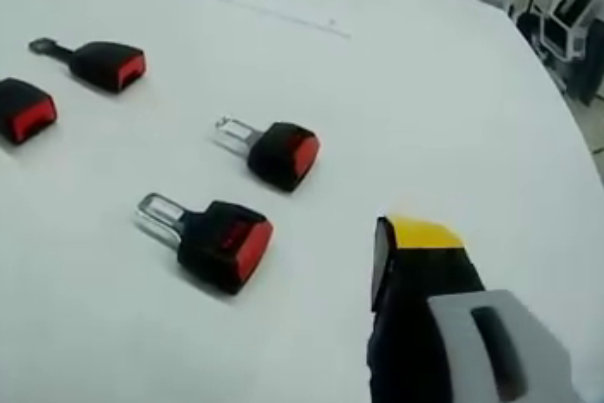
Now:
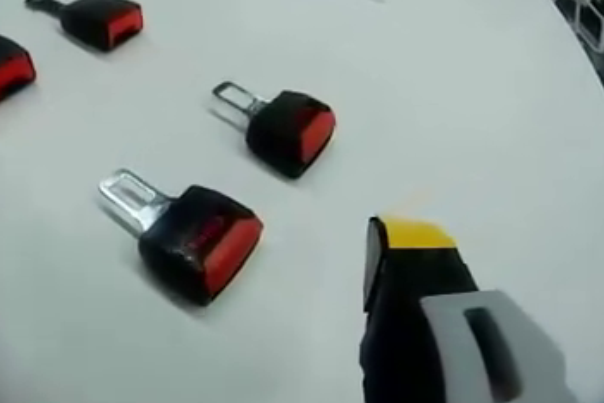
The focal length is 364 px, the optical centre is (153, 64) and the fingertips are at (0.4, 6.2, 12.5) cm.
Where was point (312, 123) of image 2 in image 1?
[301, 147]
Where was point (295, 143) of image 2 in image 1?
[289, 164]
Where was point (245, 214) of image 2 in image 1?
[260, 220]
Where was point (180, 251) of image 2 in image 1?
[212, 251]
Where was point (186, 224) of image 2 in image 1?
[213, 232]
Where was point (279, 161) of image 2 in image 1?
[277, 179]
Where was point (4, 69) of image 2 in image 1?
[30, 112]
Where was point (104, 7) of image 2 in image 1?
[111, 54]
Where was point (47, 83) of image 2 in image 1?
[66, 123]
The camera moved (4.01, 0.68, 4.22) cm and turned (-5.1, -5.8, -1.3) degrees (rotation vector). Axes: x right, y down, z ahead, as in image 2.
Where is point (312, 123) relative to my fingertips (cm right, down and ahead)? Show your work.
In image 1: (301, 147)
Lens distortion: too large to triangulate
Estimated depth ≈ 20.8 cm
Right of the camera ≈ 9.8 cm
Down from the camera ≈ 3.6 cm
From the fingertips = (right, down, depth) - fingertips = (9.8, 3.6, 20.8) - (0.4, 6.2, 12.5) = (9.4, -2.6, 8.3) cm
Between the fingers? no
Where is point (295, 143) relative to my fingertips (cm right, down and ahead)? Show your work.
In image 1: (289, 164)
Lens distortion: too large to triangulate
Estimated depth ≈ 20.1 cm
Right of the camera ≈ 8.4 cm
Down from the camera ≈ 4.7 cm
From the fingertips = (right, down, depth) - fingertips = (8.4, 4.7, 20.1) - (0.4, 6.2, 12.5) = (8.0, -1.5, 7.6) cm
Between the fingers? no
